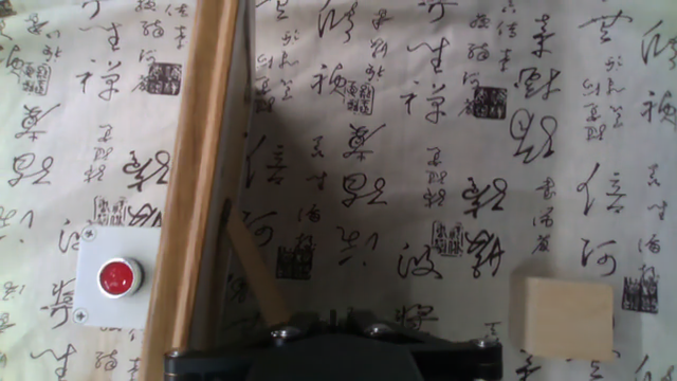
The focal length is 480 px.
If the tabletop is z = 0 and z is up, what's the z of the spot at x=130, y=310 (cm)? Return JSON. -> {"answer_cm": 7.8}
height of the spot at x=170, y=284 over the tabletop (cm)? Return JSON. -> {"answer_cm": 25.1}
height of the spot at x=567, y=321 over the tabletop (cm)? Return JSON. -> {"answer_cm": 5.6}
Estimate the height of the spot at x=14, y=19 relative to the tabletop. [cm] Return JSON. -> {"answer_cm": 1.8}
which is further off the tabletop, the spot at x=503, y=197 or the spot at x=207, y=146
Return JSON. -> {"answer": "spot at x=207, y=146"}
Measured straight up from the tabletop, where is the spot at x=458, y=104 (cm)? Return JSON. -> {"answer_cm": 0.0}
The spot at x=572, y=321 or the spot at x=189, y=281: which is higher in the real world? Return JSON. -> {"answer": "spot at x=189, y=281"}
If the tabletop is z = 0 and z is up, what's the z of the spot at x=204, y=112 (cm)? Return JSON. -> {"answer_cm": 25.0}
